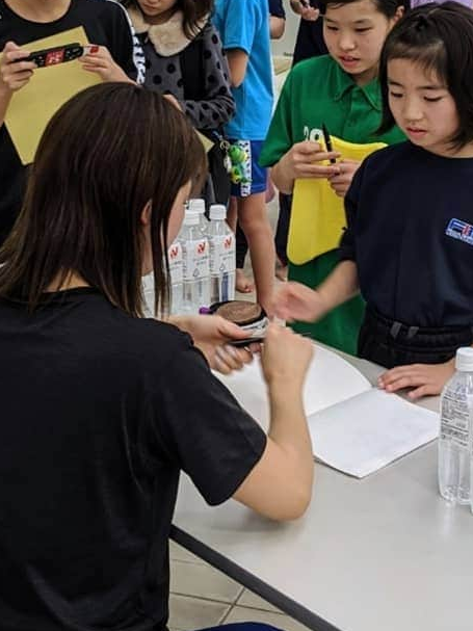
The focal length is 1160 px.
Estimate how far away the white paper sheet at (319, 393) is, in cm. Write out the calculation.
Endpoints: (236, 399), (357, 369)
Actual size ≈ 23.3 cm
Size in pixels = sqrt((357 - 236)^2 + (399 - 369)^2) = 125 px
Distance from the camera = focal length * actual size / size in pixels = 1160 * 23.3 / 125 = 216.2 cm
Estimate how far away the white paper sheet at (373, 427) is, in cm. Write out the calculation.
Endpoints: (315, 459), (427, 408)
Actual size ≈ 20.9 cm
Size in pixels = sqrt((427 - 315)^2 + (459 - 408)^2) = 123 px
Distance from the camera = focal length * actual size / size in pixels = 1160 * 20.9 / 123 = 197.1 cm
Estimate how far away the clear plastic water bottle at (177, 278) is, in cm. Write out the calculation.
Endpoints: (176, 237), (176, 315)
Actual size ≈ 16.9 cm
Size in pixels = 315 - 237 = 78 px
Distance from the camera = focal length * actual size / size in pixels = 1160 * 16.9 / 78 = 251.3 cm
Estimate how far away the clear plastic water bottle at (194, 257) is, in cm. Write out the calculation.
Endpoints: (192, 201), (197, 314)
Actual size ≈ 24.6 cm
Size in pixels = sqrt((197 - 192)^2 + (314 - 201)^2) = 113 px
Distance from the camera = focal length * actual size / size in pixels = 1160 * 24.6 / 113 = 252.5 cm
